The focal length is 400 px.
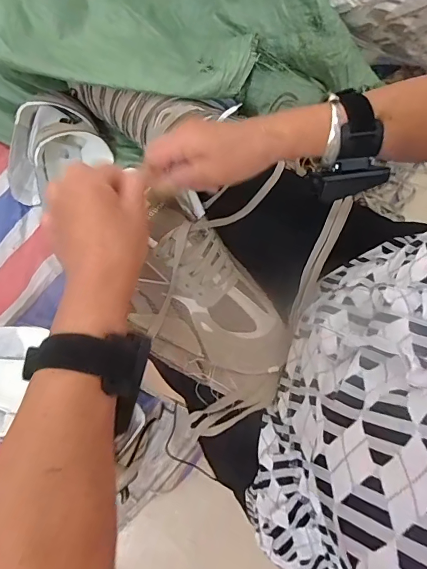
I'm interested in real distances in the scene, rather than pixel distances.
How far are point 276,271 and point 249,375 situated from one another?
28.0 centimetres

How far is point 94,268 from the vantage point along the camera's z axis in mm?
262

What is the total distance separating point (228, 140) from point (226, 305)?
151mm

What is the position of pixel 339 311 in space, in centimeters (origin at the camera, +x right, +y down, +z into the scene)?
(10.0, 1.7, 33.2)

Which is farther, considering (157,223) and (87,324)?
(157,223)

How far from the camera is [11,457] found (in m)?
0.20

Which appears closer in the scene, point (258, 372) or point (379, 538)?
point (379, 538)

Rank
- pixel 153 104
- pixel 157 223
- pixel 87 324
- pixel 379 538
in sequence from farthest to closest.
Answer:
pixel 153 104
pixel 157 223
pixel 87 324
pixel 379 538

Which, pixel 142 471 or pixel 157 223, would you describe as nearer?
pixel 157 223

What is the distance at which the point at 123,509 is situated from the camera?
0.78 meters

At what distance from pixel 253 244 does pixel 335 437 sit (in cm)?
40.2

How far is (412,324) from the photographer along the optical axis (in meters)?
0.26

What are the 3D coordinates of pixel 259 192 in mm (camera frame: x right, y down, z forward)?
(47, -99, 402)

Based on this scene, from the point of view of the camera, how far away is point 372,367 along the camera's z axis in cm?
27.2

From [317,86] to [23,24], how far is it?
577 mm

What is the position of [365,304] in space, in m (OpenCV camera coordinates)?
(0.117, 0.011, 0.323)

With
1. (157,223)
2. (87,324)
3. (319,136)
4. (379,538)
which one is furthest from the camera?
(157,223)

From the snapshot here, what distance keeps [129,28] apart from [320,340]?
28.32 inches

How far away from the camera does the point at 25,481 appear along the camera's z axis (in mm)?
202

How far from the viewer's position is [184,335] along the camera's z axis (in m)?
0.39

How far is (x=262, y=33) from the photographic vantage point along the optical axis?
0.78 m

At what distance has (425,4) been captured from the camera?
66.0 cm

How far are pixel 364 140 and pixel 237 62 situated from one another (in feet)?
1.48
